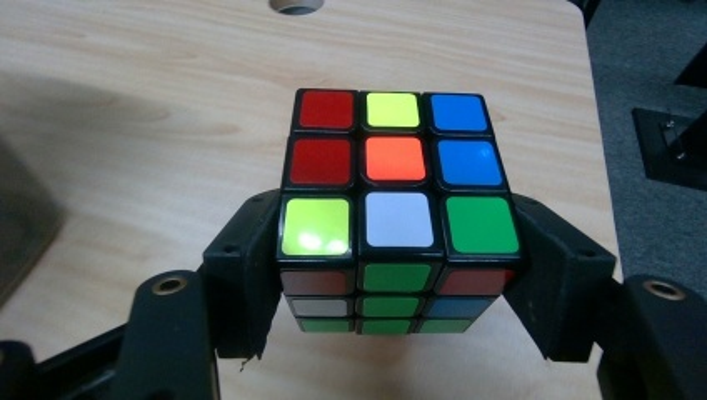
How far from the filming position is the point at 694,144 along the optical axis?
1.009 m

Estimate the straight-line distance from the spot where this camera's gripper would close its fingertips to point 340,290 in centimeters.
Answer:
3.5

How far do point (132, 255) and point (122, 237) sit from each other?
0.52 inches

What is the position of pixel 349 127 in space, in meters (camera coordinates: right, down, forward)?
(-0.001, -0.018, 0.091)

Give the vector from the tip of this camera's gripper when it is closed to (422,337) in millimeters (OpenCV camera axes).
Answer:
(21, 53, 44)

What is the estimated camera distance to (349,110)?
0.094m

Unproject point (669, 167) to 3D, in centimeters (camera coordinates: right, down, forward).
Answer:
(90.9, -9.2, 103.3)

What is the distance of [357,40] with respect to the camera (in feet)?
0.948

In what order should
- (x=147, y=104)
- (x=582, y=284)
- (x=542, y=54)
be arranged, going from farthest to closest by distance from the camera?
(x=542, y=54) → (x=147, y=104) → (x=582, y=284)

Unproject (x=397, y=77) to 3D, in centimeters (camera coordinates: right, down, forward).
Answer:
(3.2, -8.8, 26.2)

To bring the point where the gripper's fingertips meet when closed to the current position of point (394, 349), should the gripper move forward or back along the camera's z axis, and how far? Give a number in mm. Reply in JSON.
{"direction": "forward", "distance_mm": 41}

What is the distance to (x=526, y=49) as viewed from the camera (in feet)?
0.937

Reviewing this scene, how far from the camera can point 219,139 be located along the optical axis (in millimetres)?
224

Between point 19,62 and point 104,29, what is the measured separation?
0.064 metres

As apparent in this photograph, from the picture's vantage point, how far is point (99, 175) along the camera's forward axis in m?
0.206

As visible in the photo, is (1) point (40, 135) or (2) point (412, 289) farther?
(1) point (40, 135)

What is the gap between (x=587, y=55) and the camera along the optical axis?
28.2 centimetres

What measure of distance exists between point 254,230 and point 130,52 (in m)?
0.280

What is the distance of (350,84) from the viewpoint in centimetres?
25.7

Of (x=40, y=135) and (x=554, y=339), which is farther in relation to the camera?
(x=40, y=135)

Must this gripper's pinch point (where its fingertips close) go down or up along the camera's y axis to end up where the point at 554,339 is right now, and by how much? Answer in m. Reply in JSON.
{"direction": "down", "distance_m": 0.021}

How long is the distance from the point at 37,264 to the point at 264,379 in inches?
4.99

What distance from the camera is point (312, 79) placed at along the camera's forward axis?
26.0 cm

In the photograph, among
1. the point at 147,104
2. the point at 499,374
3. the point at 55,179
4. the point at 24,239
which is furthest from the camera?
the point at 147,104

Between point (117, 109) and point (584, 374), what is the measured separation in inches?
11.74

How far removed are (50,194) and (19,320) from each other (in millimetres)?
72

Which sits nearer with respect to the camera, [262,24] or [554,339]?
[554,339]
